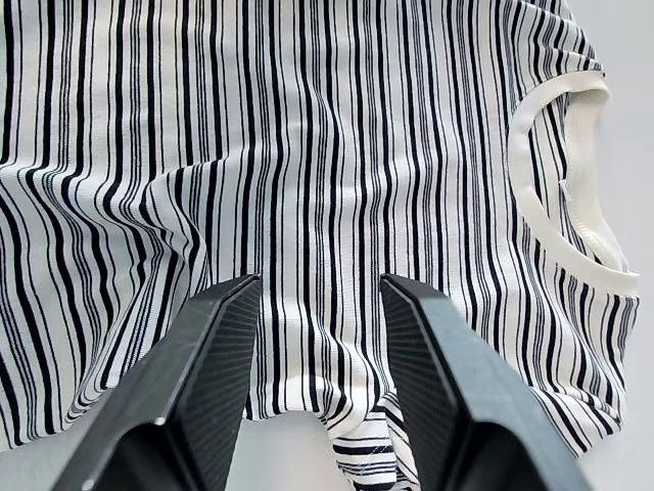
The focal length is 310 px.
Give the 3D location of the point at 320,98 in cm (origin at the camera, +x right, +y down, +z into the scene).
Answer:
(-0.3, -9.8, 18.4)

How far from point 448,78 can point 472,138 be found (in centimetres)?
4.3

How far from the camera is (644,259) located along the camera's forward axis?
222mm

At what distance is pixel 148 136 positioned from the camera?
0.550 ft

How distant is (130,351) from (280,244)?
0.09 metres

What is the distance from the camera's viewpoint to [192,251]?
16.6cm

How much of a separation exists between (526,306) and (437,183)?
0.10 m

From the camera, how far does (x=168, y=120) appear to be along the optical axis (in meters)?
0.17

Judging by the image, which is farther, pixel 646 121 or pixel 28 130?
pixel 646 121

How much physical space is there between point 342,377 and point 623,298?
7.88 inches

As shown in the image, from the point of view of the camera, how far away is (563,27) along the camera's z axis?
21.9 centimetres

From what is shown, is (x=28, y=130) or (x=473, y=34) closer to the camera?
(x=28, y=130)

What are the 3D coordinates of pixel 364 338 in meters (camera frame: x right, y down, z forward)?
(0.022, 0.043, 0.179)

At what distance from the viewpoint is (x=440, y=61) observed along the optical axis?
20.6 centimetres

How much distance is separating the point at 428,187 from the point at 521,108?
0.303 feet

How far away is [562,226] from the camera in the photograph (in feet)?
0.69

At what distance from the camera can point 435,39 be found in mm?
205

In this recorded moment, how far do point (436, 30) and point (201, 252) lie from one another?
20.8 cm

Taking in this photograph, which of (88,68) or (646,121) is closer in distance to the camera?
(88,68)

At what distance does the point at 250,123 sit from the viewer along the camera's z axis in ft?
0.58

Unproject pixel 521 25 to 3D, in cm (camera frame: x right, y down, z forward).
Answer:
(13.6, -16.6, 21.4)
